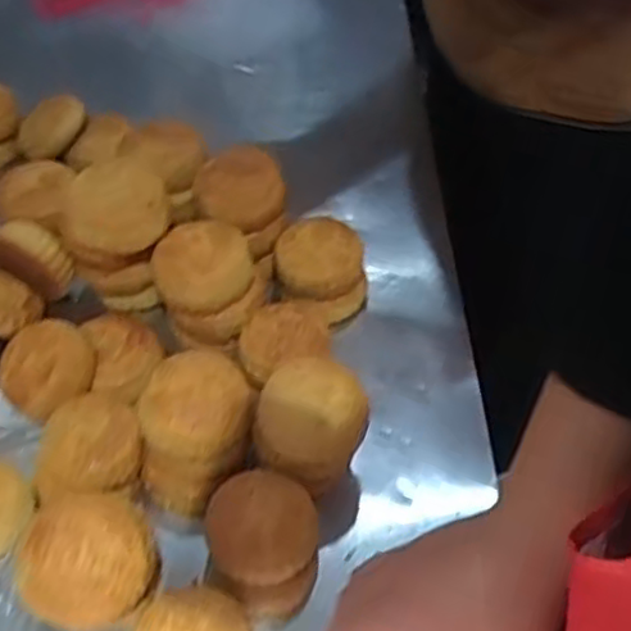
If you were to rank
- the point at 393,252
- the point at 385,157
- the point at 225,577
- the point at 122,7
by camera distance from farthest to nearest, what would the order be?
the point at 122,7 → the point at 385,157 → the point at 393,252 → the point at 225,577

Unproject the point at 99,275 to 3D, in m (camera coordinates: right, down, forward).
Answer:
(-0.168, -0.031, 0.619)

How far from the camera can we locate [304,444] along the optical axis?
1.634 ft

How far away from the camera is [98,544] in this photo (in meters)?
0.42

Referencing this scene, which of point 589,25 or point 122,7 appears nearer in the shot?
point 589,25

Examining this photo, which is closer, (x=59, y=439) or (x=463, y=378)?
(x=59, y=439)

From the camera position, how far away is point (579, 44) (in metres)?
0.64

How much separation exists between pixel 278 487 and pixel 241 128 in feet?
1.53

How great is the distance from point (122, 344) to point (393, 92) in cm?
39.1

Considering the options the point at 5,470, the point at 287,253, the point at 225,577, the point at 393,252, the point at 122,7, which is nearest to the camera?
the point at 225,577

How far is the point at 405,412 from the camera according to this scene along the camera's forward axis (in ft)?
2.00

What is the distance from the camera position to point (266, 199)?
0.61 m

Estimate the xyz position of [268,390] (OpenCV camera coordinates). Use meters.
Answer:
(-0.030, 0.047, 0.504)

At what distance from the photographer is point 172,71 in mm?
876

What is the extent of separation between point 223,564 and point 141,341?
193 mm

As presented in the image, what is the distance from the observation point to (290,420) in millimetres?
499

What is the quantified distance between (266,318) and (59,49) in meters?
0.49

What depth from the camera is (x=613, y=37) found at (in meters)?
0.62

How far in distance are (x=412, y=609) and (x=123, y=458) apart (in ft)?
0.74

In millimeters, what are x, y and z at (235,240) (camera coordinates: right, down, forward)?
(-60, -56, 598)

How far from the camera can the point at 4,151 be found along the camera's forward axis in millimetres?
743

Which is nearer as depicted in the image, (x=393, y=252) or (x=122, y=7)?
(x=393, y=252)

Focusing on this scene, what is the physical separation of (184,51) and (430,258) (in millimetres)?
382
